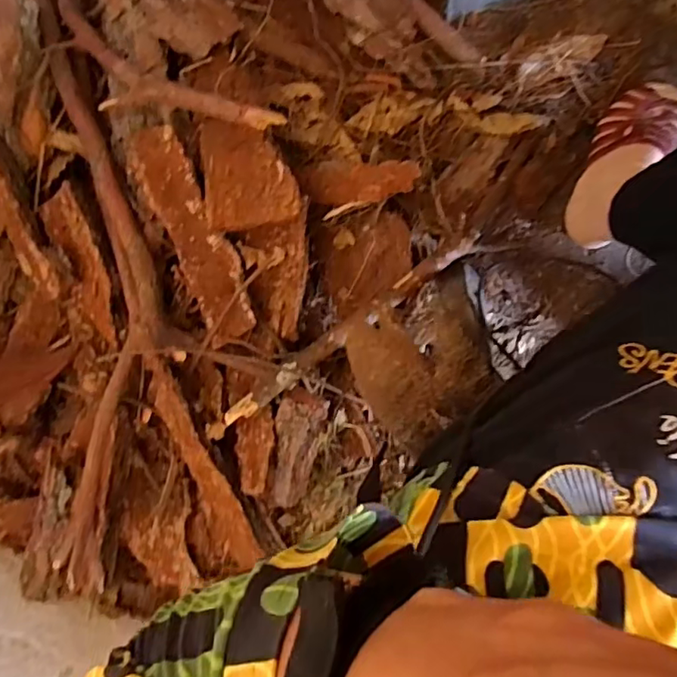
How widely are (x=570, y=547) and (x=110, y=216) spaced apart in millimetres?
562

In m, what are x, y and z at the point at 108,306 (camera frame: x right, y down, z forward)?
(-0.270, -0.043, 0.646)

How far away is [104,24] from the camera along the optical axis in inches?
23.41

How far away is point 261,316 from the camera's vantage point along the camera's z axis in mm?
638

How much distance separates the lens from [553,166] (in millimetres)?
639

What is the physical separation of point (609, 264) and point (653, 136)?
0.537 feet

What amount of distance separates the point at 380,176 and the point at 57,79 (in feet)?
1.298

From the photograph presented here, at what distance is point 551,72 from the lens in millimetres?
615

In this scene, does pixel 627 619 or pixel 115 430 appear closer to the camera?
pixel 627 619

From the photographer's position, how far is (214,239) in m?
0.589

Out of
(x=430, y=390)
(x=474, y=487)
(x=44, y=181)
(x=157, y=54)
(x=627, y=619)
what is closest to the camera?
(x=627, y=619)

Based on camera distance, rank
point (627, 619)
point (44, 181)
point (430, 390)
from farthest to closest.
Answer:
point (44, 181) → point (430, 390) → point (627, 619)

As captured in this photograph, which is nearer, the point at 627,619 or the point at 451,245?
the point at 627,619

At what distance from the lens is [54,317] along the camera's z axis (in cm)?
72.0

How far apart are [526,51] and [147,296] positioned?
54.9 centimetres

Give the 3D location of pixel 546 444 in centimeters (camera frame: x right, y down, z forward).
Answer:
(11.2, 5.4, 30.1)

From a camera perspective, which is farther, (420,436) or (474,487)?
(420,436)

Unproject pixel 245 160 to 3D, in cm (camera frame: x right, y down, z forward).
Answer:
(-10.3, -20.1, 58.5)

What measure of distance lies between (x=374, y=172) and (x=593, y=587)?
451 millimetres

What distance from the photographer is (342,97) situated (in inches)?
24.65

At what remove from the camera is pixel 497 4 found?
61.6 centimetres

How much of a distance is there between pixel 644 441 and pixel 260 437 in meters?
0.455

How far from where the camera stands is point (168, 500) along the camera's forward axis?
0.736m
